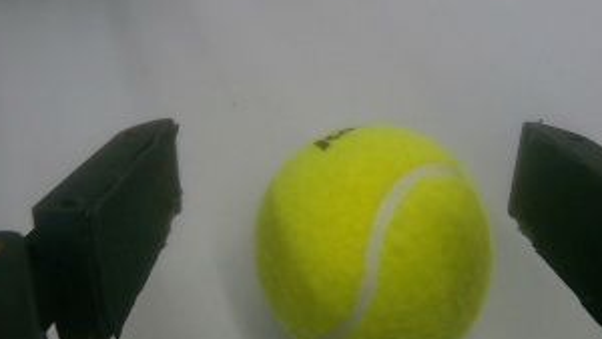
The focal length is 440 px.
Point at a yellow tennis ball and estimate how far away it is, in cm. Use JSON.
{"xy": [374, 239], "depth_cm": 9.6}
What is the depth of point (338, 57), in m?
0.222
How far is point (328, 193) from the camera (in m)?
0.104
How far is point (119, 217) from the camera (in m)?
0.069
